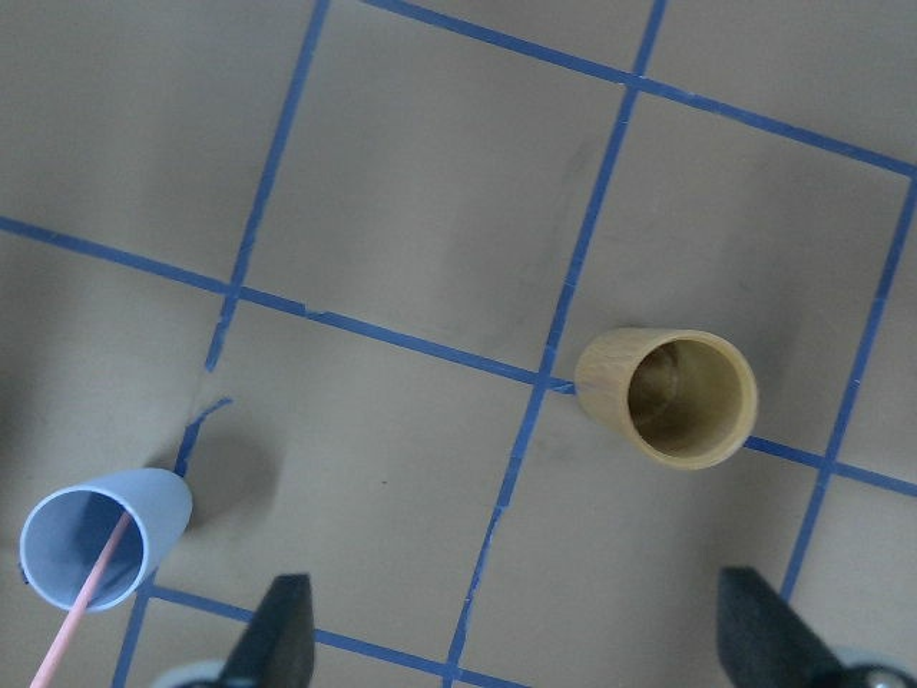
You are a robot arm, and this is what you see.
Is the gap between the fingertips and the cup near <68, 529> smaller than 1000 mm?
yep
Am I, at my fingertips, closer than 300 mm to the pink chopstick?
nope
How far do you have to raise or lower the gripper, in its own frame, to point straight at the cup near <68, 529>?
down: 94 mm
